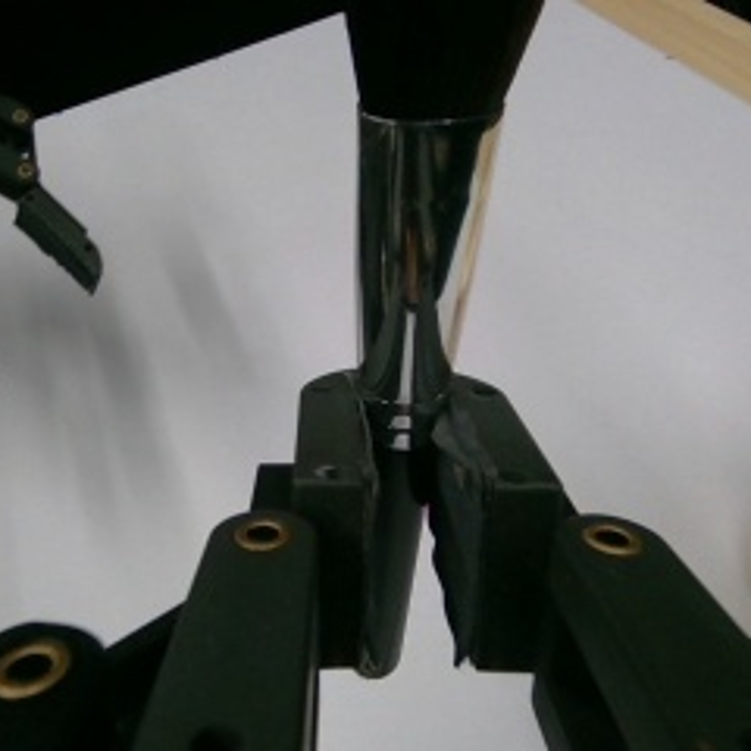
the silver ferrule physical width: 0.014 m.
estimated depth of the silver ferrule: 0.071 m.
